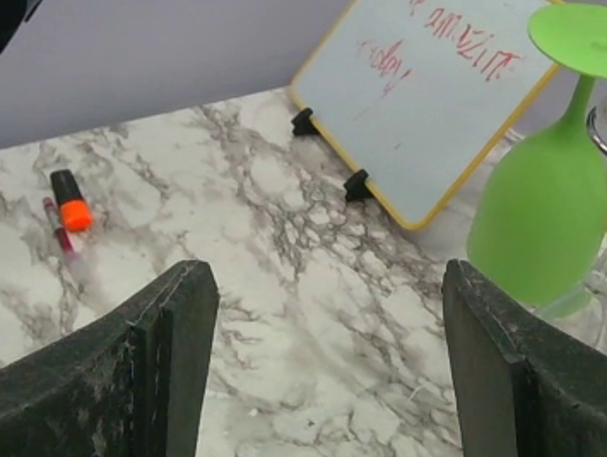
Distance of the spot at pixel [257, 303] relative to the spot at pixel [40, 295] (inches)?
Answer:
roughly 7.9 in
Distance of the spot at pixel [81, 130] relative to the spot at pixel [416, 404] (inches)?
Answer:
roughly 23.6 in
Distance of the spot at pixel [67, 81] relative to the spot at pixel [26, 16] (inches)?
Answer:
roughly 19.7 in
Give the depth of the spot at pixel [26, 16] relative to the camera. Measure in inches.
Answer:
roughly 15.3 in
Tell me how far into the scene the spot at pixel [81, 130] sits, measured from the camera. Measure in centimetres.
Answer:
roughly 91.7 cm
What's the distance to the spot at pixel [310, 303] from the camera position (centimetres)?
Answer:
roughly 64.4 cm
